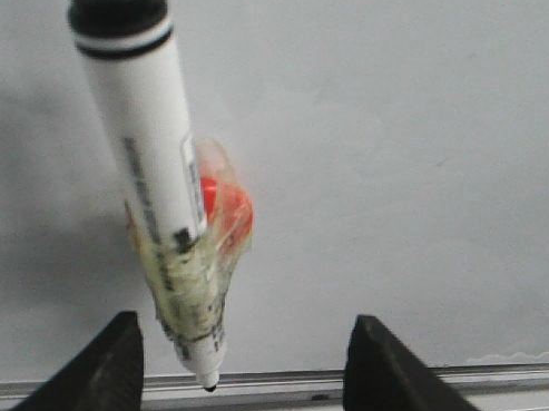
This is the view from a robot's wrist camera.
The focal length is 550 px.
**Question:** A puck slides from the whiteboard near [403, 104] horizontally toward the right border of the image. Will it go over the image's central vertical line?
(A) no (B) yes
**Answer:** A

**Question:** To look directly at the white marker near [119, 20], should a person facing the camera head-on turn right or left?
(A) right (B) left
**Answer:** A

